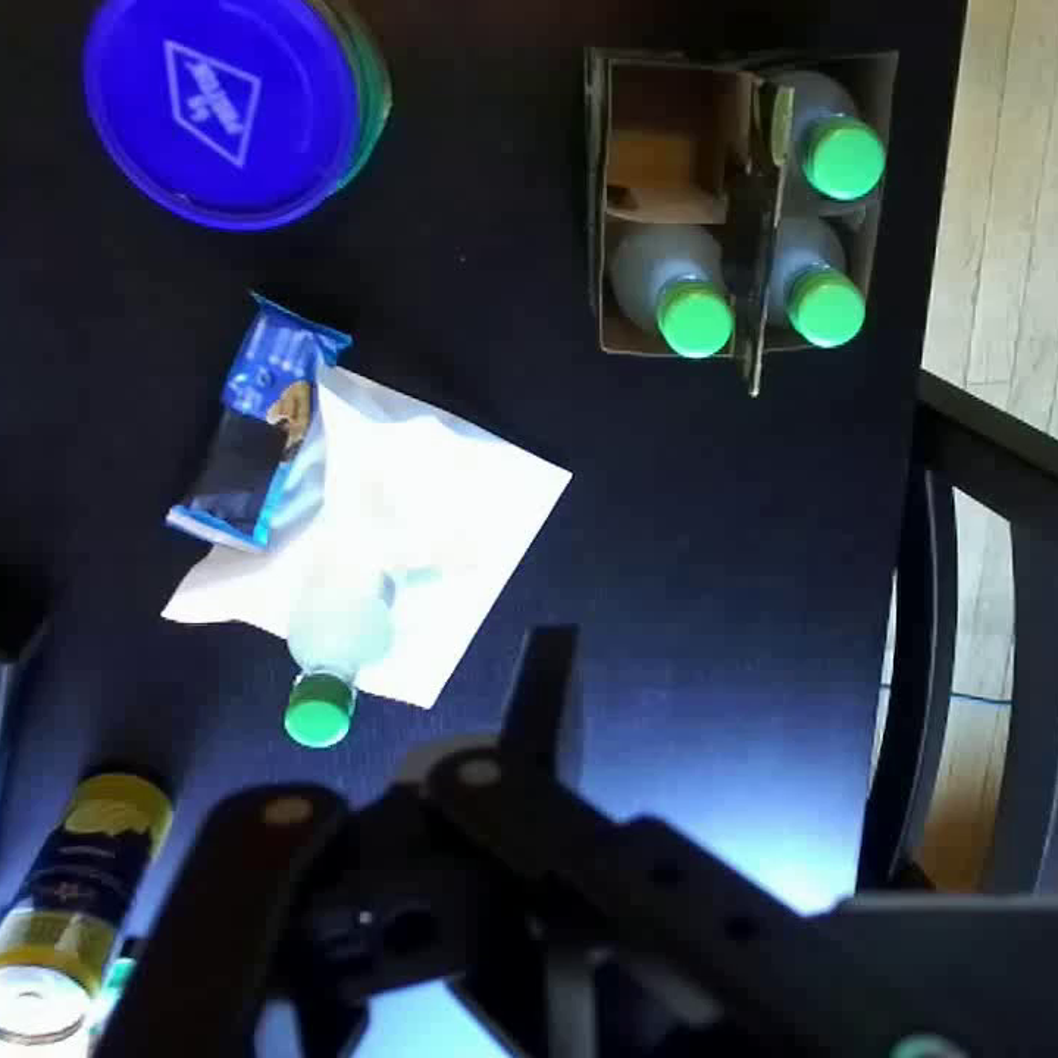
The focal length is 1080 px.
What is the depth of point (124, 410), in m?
0.537
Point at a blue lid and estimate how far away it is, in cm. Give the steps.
Pixel: (218, 75)
Opposite edges: (91, 114), (359, 114)
Span in the image = 359 - 91 = 268 px
Actual span: about 8.8 cm
Depth = focal length * actual span / span in the image = 1080 * 8.8 / 268 = 35.5 cm
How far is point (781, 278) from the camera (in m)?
0.412
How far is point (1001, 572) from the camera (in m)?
1.599
